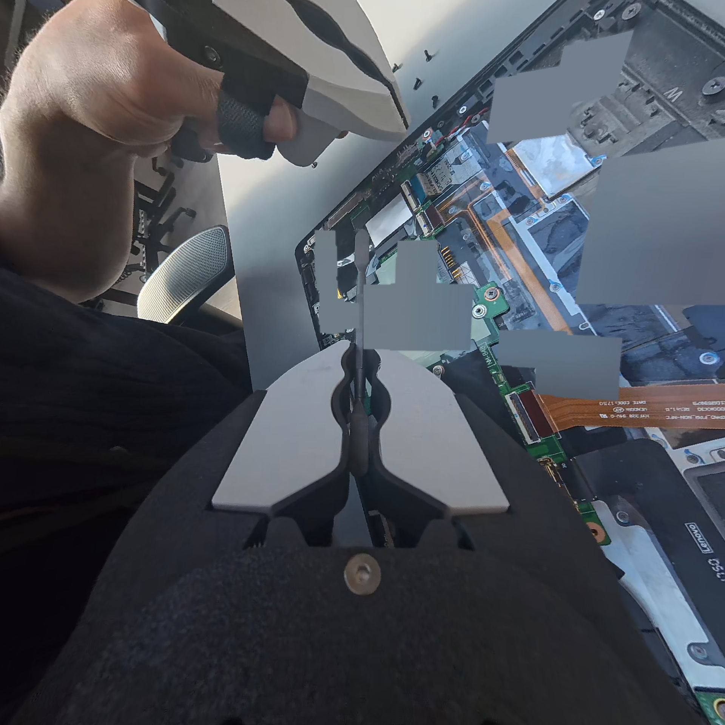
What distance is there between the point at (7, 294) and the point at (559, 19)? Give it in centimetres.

approximately 34.1 centimetres

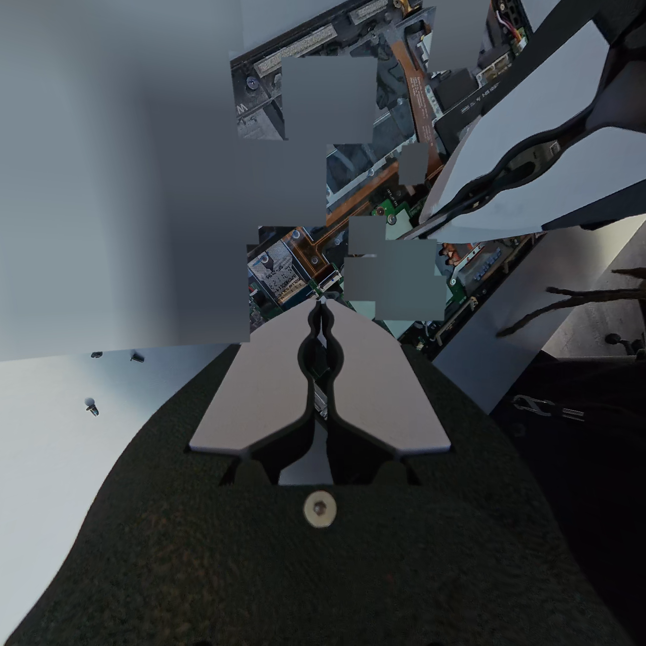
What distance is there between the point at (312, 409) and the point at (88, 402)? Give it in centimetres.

approximately 12.7 centimetres

